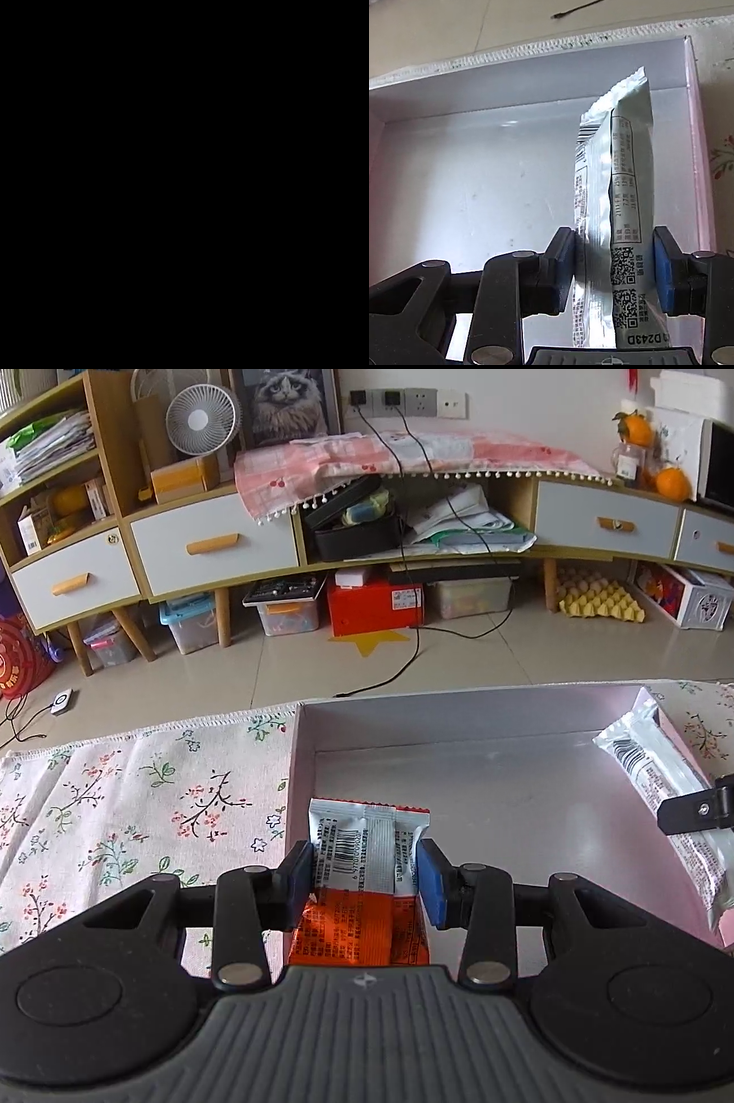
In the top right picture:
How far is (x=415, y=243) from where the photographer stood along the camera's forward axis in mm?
267

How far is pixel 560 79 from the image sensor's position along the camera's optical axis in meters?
0.25

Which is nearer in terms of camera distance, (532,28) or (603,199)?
(603,199)

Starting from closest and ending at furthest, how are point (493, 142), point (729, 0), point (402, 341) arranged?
point (402, 341), point (493, 142), point (729, 0)

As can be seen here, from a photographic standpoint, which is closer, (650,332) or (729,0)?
(650,332)

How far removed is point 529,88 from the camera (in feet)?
0.87

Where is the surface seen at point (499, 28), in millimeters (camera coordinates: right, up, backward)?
(-121, 332, -852)

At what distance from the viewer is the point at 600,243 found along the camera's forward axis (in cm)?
12.5

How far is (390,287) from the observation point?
83 millimetres

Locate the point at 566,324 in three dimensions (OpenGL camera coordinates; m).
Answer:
(0.007, -0.076, -0.211)

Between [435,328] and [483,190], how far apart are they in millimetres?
192

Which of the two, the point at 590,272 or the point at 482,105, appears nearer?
the point at 590,272

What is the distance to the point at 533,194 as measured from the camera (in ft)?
0.82

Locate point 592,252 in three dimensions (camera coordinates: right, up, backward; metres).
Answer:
(0.013, -0.022, -0.127)

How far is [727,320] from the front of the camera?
0.216 ft

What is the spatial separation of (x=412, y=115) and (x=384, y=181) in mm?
55

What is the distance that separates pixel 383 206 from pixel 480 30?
685 mm

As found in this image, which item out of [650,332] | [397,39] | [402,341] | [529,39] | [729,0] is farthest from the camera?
[397,39]

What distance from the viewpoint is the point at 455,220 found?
264 millimetres

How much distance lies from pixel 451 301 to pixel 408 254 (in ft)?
0.64

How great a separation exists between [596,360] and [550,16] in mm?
837

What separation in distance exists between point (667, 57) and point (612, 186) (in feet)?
0.43

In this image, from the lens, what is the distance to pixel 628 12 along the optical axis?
73.9cm
